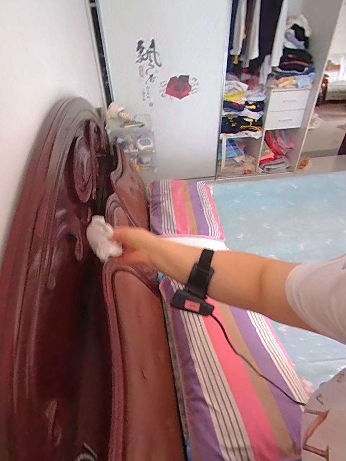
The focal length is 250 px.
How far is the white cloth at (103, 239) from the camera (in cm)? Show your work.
Opposite edges: (92, 216), (111, 257)
True span ≈ 8.8 cm
Span in pixels = sqrt((111 - 92)^2 + (257 - 216)^2) = 45 px
Depth = focal length * true span / span in pixels = 250 * 8.8 / 45 = 48.9 cm
